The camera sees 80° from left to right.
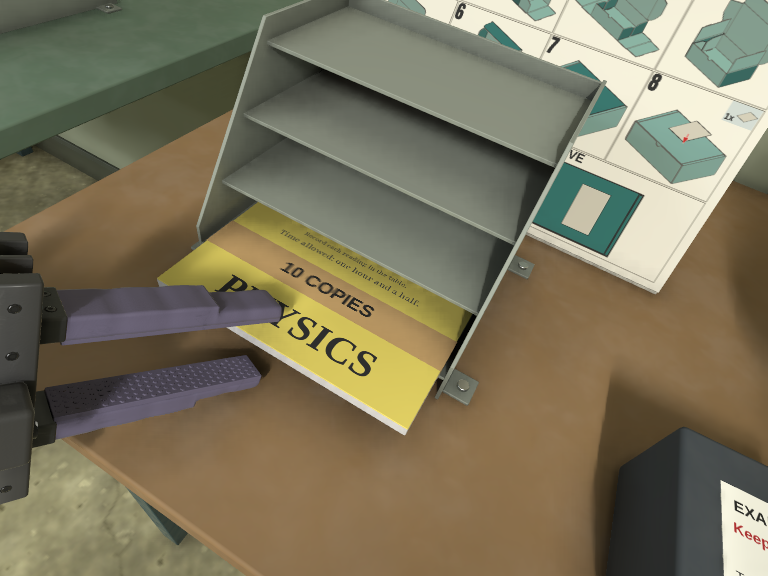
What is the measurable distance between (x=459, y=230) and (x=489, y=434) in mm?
159

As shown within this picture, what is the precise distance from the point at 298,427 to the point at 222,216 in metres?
0.19

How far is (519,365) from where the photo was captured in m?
0.39

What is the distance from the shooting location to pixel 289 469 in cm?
30.3

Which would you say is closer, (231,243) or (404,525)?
(404,525)

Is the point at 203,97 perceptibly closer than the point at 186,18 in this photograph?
No

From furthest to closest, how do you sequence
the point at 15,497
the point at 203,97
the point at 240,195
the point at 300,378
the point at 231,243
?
the point at 203,97 → the point at 240,195 → the point at 231,243 → the point at 300,378 → the point at 15,497

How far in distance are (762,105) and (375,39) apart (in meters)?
0.35

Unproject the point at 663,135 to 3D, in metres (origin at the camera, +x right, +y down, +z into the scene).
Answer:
(0.265, -0.145, 0.438)

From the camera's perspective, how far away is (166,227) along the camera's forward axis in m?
0.42

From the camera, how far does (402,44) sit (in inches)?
14.57

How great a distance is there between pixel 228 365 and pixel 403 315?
130 millimetres

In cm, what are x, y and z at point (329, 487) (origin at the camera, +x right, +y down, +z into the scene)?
(-3.5, 12.9, 29.9)

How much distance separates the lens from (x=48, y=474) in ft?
3.19

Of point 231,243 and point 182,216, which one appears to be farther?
point 182,216

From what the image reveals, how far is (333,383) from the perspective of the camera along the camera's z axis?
0.997 feet

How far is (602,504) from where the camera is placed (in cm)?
32.1

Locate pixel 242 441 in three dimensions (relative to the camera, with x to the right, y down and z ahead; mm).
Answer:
(-95, 103, 309)

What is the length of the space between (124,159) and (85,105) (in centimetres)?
105.6

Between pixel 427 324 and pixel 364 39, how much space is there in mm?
230

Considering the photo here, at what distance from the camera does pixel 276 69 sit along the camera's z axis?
36.0 centimetres

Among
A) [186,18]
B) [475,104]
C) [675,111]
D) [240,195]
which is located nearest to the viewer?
[475,104]

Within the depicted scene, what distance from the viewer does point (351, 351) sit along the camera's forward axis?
12.68 inches
